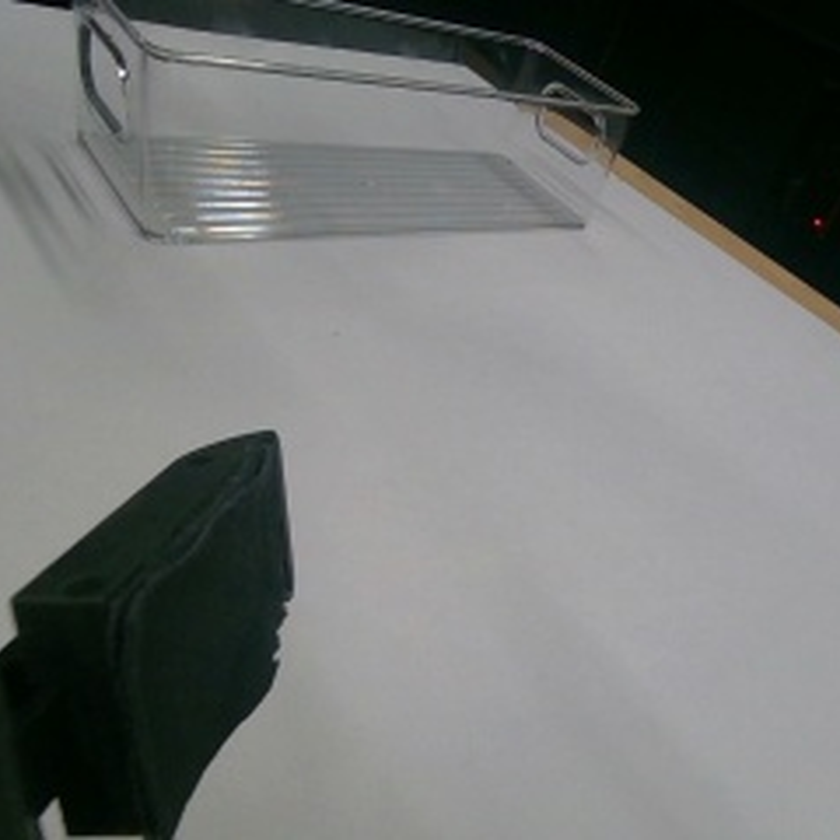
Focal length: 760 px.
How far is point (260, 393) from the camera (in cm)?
25.0
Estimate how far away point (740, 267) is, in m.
0.491
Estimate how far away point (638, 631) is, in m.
0.227
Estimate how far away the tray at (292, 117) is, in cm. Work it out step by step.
Physical size ≈ 26.5 cm
Edges: (82, 120), (631, 120)
Size in the image = 631 − 82 = 549 px
Distance from the camera = focal length × physical size ÷ size in the image = 760 × 26.5 ÷ 549 = 36.7 cm
